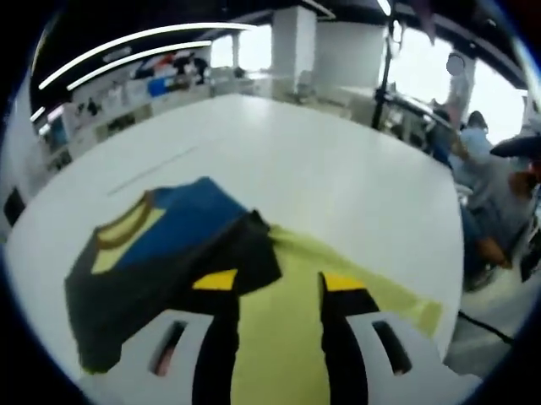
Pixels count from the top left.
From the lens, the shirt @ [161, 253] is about 170 millimeters away.
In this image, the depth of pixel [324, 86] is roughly 3845 millimeters.
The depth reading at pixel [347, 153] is 373 millimeters.
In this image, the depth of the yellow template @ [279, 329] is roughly 124 millimeters.
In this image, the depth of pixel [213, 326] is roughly 55 millimeters.
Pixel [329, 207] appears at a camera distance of 246 millimeters.
